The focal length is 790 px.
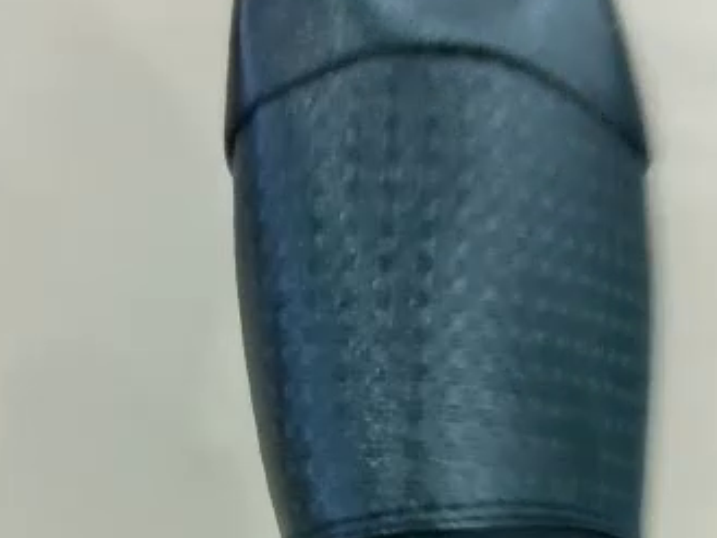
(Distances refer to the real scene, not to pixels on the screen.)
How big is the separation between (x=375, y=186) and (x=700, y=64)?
227mm

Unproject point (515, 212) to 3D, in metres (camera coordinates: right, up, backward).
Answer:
(0.025, 0.009, -0.123)

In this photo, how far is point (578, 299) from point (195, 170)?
21.4cm

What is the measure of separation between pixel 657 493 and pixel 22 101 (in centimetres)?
31.8

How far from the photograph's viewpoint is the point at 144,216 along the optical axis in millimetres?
312

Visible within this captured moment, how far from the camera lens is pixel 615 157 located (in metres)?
0.134

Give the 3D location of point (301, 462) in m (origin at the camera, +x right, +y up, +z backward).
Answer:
(-0.009, -0.030, -0.121)

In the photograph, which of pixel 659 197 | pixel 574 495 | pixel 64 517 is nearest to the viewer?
pixel 574 495

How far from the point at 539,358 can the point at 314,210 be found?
4.2 centimetres

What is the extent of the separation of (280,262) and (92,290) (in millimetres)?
214

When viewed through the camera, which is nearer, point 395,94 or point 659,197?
point 395,94

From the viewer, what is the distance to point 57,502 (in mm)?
333

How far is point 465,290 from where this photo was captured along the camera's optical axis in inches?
4.70

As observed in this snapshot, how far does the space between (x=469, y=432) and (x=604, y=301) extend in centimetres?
3.3

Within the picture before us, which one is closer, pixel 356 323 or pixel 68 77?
pixel 356 323

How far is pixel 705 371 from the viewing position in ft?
1.018

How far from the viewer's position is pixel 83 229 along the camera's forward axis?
31.4cm

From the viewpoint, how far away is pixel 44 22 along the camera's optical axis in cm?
30.2

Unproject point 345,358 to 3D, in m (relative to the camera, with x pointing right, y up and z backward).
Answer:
(-0.002, -0.014, -0.120)

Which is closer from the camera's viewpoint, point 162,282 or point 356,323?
point 356,323

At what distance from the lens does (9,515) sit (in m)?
0.336

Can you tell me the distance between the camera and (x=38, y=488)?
0.333 m

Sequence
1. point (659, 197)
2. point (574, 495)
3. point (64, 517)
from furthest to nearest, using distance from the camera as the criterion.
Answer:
point (64, 517) > point (659, 197) > point (574, 495)
